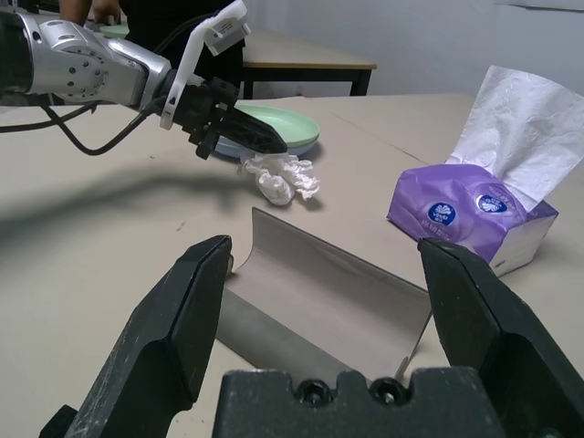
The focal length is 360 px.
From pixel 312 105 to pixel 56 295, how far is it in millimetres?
658

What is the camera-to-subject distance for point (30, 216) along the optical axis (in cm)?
33.0

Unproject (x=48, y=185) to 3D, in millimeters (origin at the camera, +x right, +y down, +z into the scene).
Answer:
(-253, -33, 378)

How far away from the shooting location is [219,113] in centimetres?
35.5

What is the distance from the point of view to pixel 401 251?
1.178 feet

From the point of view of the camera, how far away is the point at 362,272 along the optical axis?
26.1cm

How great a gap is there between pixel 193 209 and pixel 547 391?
34.4 cm

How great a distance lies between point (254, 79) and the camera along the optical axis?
48.83 inches

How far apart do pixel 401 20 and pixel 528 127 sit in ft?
5.565

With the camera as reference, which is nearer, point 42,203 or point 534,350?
point 534,350

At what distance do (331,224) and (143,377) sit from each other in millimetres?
324

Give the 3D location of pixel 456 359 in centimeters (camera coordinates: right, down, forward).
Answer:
(4.4, 3.8, 9.5)

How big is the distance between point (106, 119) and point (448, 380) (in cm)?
61.6

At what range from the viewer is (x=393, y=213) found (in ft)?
1.283

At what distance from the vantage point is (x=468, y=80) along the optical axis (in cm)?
153.2

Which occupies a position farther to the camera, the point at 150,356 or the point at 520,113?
the point at 520,113

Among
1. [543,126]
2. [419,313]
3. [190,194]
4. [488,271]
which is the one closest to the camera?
[488,271]

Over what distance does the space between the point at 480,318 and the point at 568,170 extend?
311 mm

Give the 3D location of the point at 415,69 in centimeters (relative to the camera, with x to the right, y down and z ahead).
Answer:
(61.2, -70.8, 174.1)

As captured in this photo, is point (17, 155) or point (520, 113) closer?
point (520, 113)

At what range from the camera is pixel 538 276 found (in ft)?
1.155

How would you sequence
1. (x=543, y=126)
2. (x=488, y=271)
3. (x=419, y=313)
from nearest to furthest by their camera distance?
(x=488, y=271)
(x=419, y=313)
(x=543, y=126)

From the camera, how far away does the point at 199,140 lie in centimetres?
36.6
